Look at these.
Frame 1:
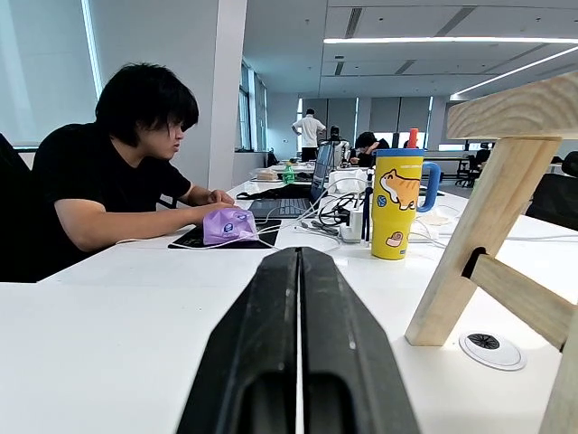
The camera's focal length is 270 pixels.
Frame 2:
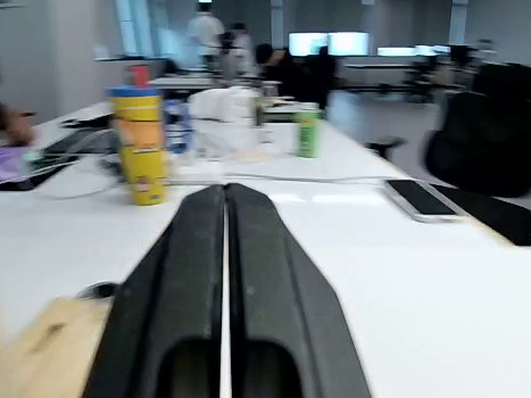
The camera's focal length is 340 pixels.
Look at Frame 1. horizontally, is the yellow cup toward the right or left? right
